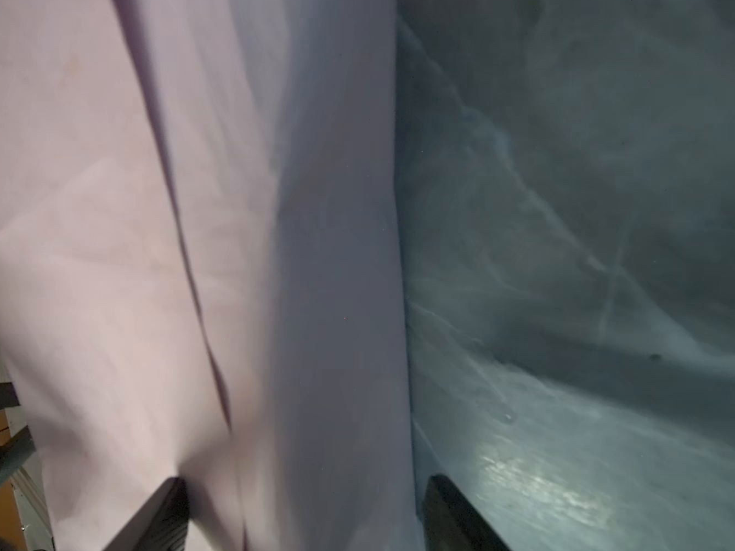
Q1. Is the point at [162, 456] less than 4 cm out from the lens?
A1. No.

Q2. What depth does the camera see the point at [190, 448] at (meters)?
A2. 0.084 m.

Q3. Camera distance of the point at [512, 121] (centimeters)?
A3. 10.8 cm.

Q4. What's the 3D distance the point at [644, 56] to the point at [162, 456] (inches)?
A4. 5.7 in.

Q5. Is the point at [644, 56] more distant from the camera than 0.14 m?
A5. No.

